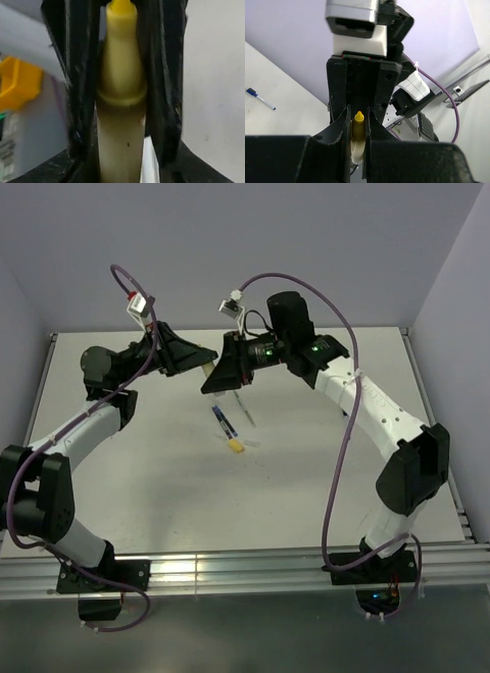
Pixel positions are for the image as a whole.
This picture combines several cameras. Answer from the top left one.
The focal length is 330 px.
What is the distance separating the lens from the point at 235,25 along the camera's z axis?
51.0cm

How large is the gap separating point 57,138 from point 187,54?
1.265ft

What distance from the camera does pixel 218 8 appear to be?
21.45 inches

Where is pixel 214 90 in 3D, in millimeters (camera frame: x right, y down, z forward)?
(143, -1, 505)

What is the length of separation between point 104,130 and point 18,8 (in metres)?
0.80

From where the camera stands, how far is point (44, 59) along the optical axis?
0.48 metres

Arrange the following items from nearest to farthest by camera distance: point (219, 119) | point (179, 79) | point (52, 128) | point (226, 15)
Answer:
point (179, 79)
point (219, 119)
point (226, 15)
point (52, 128)

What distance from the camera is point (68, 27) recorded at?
0.08 metres

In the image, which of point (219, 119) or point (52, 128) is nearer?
point (219, 119)

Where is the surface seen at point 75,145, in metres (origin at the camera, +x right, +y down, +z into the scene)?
(-0.012, 0.014, 0.085)

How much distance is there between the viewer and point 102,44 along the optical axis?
0.265ft

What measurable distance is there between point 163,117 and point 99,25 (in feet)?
0.09

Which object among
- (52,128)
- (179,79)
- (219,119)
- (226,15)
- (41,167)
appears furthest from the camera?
(52,128)

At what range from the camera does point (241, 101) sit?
466 mm

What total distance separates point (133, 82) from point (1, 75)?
0.97 meters

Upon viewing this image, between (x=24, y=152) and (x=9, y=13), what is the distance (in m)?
0.53

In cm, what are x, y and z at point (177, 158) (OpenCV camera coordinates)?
(1.7, 2.0, 9.8)

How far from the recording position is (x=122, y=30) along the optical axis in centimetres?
7.7

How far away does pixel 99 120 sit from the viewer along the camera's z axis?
3.51 inches

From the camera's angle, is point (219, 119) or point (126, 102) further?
point (219, 119)

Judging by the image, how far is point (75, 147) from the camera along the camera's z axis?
0.09 metres

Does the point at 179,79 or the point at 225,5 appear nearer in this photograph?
the point at 179,79

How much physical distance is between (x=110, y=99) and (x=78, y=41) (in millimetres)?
16
